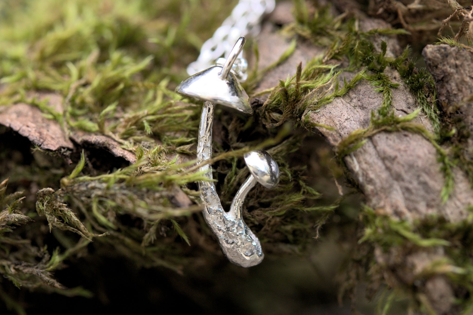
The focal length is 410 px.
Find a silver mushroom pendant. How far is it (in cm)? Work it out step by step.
Location: (255, 161)
Opposite edges: (215, 66), (241, 265)
Span in pixels = √((241 − 215)² + (265 − 66)²) = 201 px
Actual span ≈ 2.6 cm
Distance from the camera = focal length × actual span / span in pixels = 410 × 2.6 / 201 = 5.3 cm
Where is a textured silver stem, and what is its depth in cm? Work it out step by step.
Location: (213, 207)
Opposite edges: (204, 103), (242, 266)
Span in pixels = √((242 − 204)² + (266 − 103)²) = 167 px
Actual span ≈ 2.1 cm
Distance from the camera = focal length × actual span / span in pixels = 410 × 2.1 / 167 = 5.2 cm
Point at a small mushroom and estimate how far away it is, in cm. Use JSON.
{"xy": [257, 175], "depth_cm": 5.0}
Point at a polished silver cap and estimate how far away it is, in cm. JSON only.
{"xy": [216, 89], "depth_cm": 4.9}
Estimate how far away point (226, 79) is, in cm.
5.0
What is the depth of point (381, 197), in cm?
4.7
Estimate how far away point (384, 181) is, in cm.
4.7
